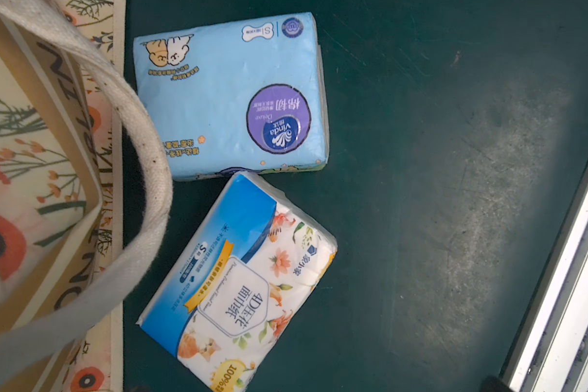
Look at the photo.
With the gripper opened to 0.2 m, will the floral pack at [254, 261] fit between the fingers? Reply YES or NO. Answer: YES
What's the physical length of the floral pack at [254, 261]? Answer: 0.124 m
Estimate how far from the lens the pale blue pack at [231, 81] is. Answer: 0.233 m
